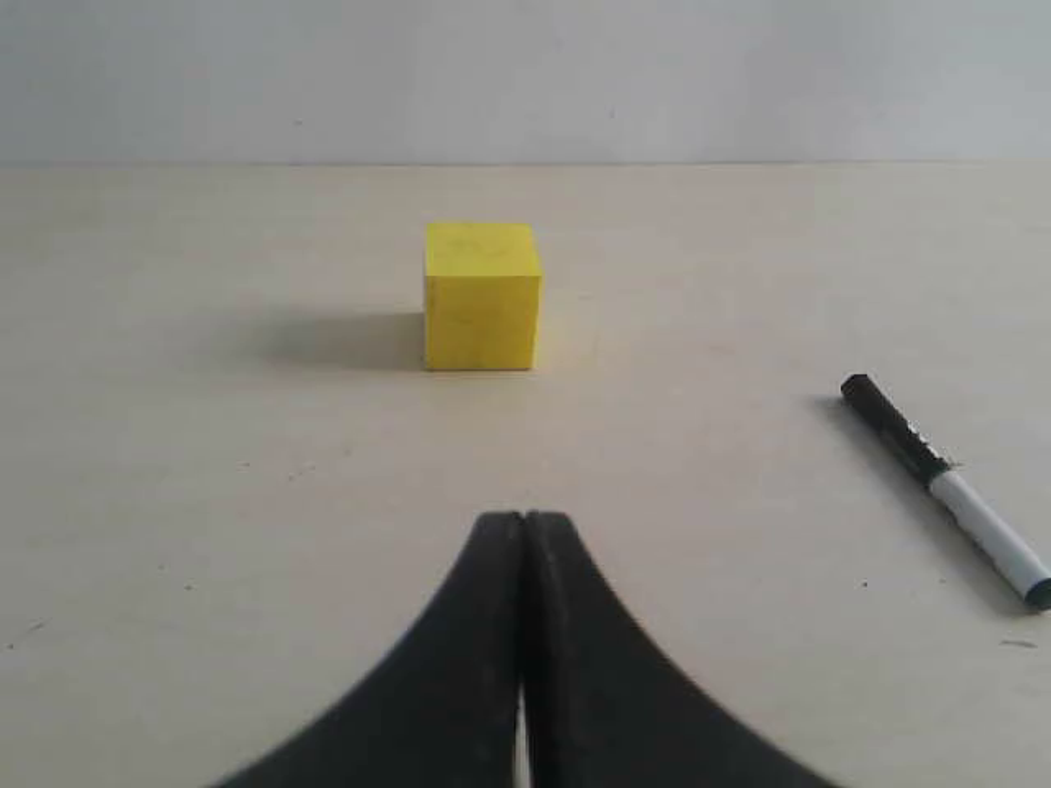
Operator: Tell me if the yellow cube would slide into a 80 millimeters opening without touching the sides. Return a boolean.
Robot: True
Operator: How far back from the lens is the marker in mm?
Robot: 380
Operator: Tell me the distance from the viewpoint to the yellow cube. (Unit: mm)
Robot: 410
